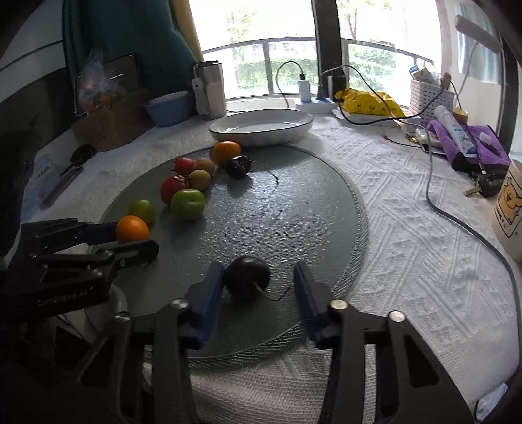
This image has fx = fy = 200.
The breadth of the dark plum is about 2.2 centimetres.
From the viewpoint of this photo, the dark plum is 11.0 centimetres away.
